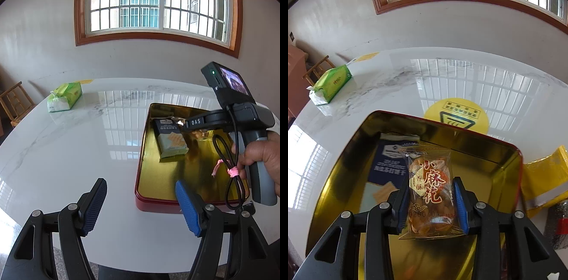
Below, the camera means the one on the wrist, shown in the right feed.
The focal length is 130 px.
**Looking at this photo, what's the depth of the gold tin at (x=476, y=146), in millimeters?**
129 mm or so.

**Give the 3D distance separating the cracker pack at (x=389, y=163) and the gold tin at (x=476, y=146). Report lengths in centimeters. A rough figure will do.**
That's roughly 10 cm.

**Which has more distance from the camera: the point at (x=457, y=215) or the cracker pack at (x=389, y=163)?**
That would be the cracker pack at (x=389, y=163).

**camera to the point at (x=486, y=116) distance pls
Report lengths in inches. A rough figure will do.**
Somewhere near 7 in.

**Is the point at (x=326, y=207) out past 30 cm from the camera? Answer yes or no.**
no

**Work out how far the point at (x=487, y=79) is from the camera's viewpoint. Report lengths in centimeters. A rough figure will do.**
Around 24 cm.

